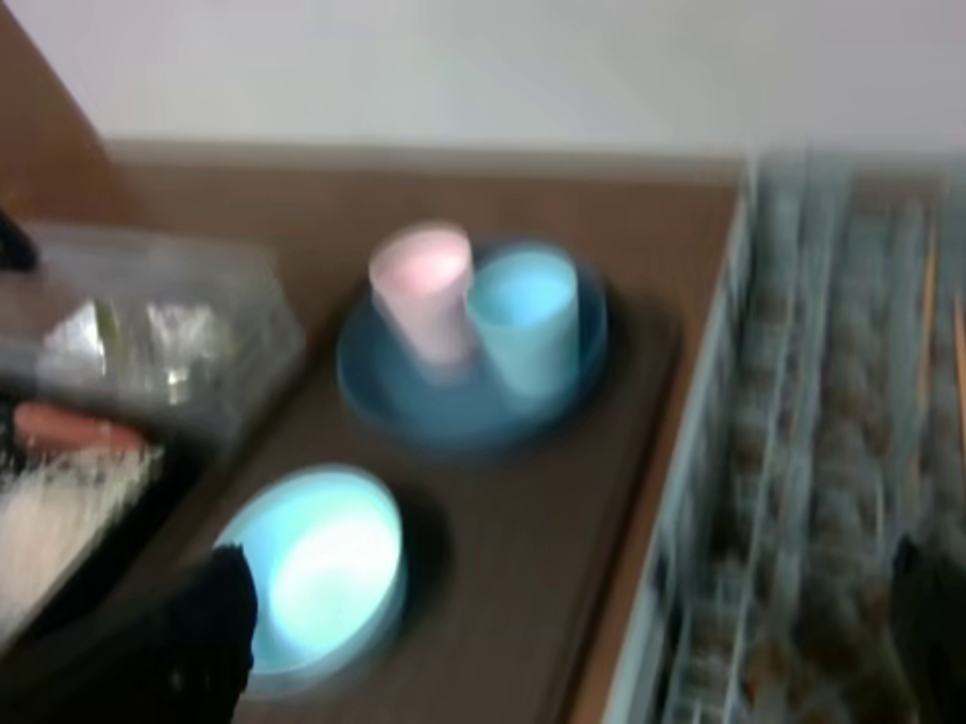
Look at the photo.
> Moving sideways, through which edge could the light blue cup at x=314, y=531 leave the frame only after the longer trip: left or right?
right
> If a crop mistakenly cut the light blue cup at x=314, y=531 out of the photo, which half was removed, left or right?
left
